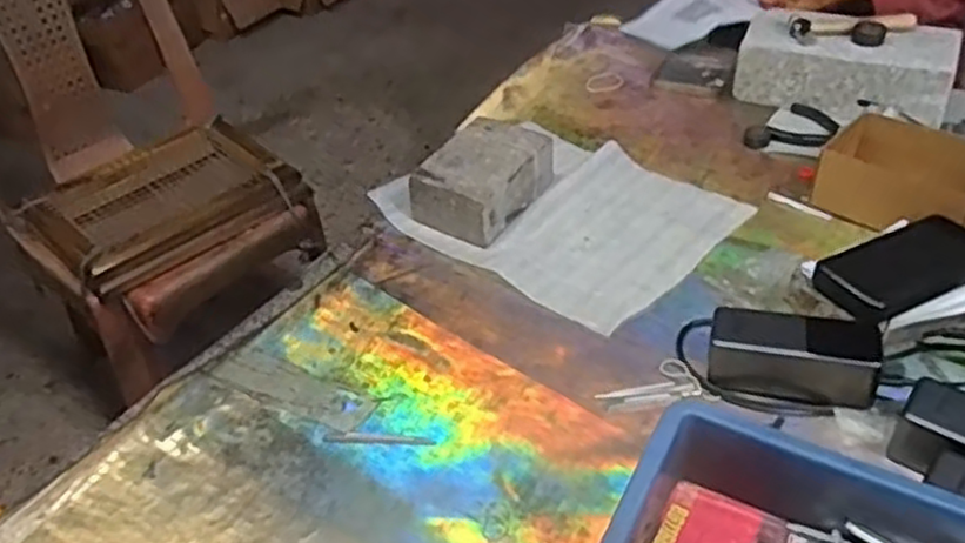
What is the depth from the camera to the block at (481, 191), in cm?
90.4
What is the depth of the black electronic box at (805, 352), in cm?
68.0
